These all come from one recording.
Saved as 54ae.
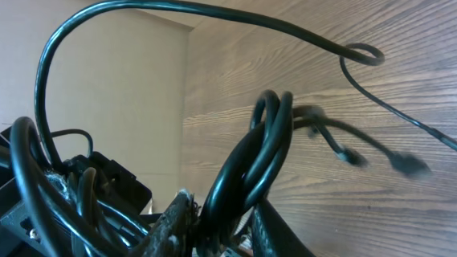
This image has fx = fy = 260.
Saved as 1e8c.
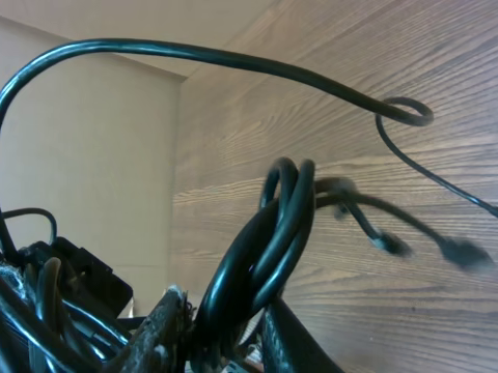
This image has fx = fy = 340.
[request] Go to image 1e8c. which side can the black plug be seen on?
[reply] right
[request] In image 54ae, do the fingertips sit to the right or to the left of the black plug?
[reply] left
